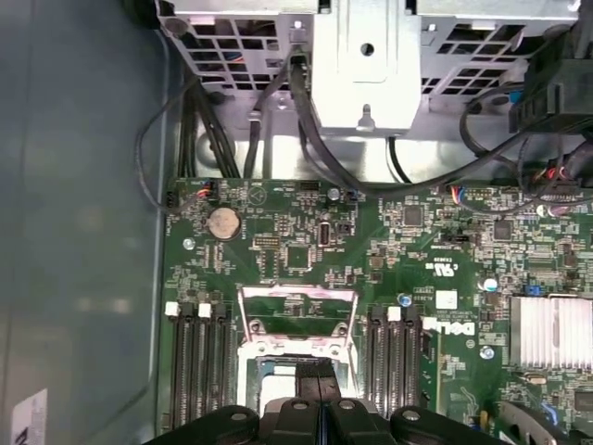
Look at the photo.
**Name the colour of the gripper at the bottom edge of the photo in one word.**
Black

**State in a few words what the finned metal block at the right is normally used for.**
Drawing heat away from a chip

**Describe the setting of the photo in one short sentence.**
It is the inside of an open computer case.

**Where along the depth axis is pixel [276, 150], counting from the camera, in m? Round it.**
0.26 m

